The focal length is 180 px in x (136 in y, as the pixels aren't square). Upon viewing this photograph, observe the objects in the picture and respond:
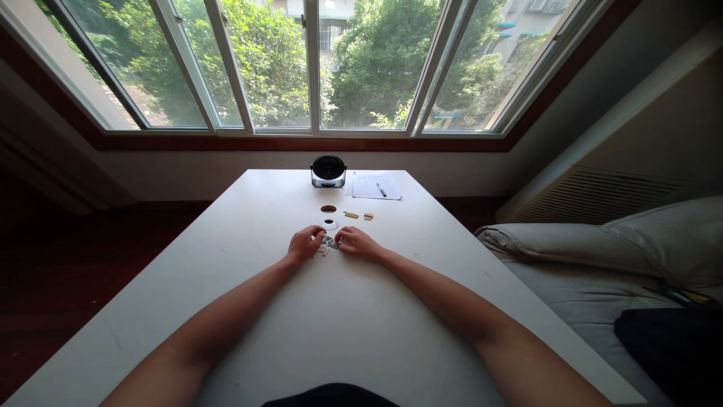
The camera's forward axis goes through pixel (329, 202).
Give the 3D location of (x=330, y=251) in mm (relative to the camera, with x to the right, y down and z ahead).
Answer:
(2, 182, 489)

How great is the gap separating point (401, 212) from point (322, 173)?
39.1 centimetres

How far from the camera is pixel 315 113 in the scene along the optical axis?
1.164m

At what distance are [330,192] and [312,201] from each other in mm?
113

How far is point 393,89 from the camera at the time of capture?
770.1cm

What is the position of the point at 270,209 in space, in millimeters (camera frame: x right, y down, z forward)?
(-231, 37, 680)

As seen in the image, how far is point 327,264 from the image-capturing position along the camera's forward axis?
431 mm

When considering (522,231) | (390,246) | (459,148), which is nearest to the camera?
(390,246)

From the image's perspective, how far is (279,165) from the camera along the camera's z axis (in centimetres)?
146.6

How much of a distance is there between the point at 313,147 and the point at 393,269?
1698 mm

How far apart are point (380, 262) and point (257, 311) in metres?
0.274

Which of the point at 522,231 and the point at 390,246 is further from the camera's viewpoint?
the point at 522,231

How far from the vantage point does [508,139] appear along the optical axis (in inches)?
58.25

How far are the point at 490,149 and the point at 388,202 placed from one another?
1.727m

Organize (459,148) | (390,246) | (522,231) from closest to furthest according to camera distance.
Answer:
(390,246), (522,231), (459,148)

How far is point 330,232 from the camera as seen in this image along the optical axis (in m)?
0.559

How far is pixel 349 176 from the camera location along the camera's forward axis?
93.4cm

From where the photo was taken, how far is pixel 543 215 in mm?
1547

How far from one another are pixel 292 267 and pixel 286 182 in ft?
2.073

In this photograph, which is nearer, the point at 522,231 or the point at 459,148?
the point at 522,231

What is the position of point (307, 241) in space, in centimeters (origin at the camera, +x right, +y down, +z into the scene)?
(-5.7, 13.0, 44.1)

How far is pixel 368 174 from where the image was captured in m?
0.961

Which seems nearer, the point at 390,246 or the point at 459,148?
the point at 390,246
